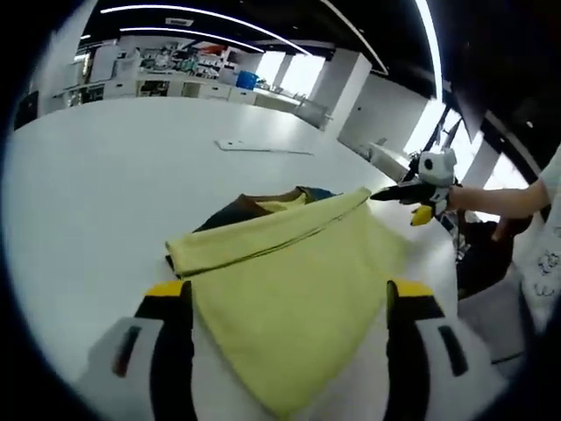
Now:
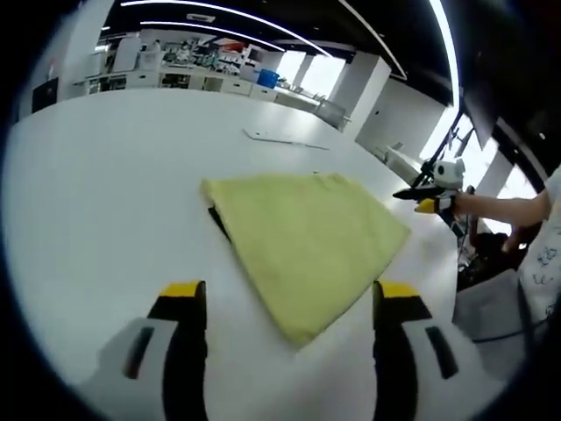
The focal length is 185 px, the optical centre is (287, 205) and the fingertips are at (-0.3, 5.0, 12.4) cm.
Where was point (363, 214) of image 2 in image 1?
[355, 224]
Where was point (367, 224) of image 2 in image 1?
[360, 234]
